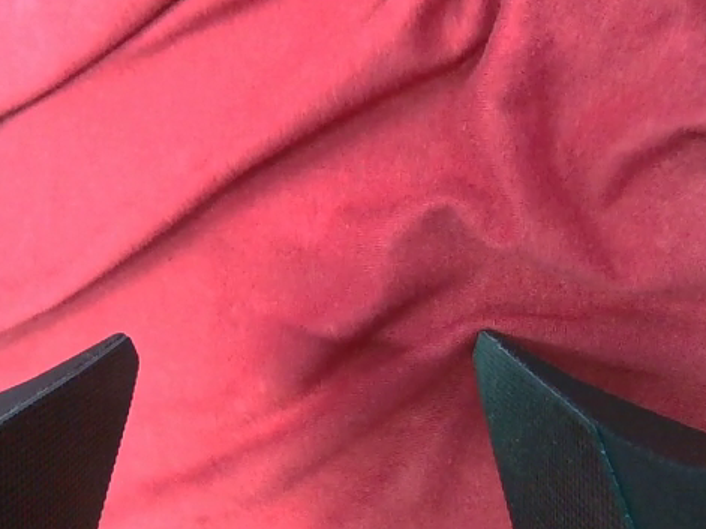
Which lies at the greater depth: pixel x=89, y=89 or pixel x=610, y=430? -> pixel x=89, y=89
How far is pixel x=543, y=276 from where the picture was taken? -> 0.141 m
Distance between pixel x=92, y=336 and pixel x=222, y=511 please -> 0.081 m
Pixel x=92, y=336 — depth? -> 0.217 m
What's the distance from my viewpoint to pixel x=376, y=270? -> 0.160 m
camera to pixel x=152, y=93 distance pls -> 0.194 m
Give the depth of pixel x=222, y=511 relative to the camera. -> 0.195 m
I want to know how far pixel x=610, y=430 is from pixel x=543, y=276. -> 0.060 m
